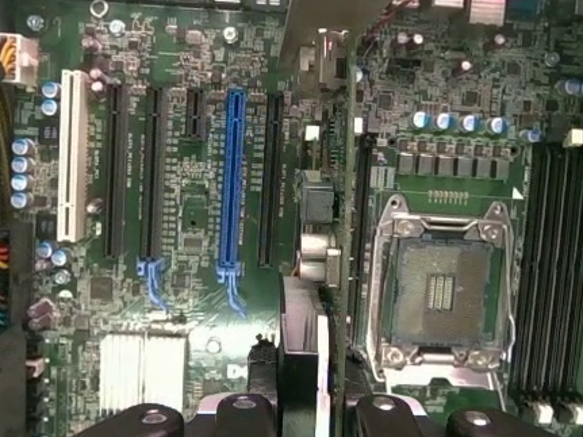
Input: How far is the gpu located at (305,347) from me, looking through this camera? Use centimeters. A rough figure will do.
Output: 13
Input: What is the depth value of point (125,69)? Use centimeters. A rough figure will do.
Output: 27
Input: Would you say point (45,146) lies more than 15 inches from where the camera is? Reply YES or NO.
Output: NO
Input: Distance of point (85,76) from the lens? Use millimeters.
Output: 263
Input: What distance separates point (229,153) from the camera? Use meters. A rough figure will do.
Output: 0.28
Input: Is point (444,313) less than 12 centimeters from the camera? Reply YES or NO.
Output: NO
